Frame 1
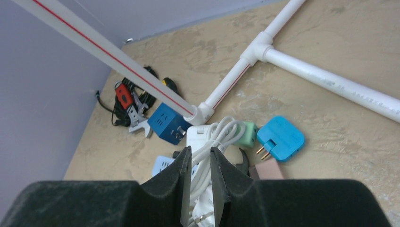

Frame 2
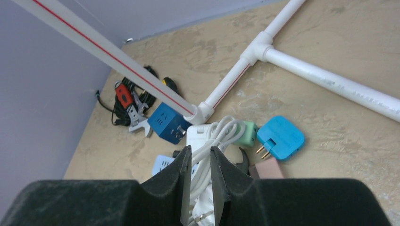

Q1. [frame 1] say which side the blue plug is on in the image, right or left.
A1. Right

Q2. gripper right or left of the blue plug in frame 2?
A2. Left

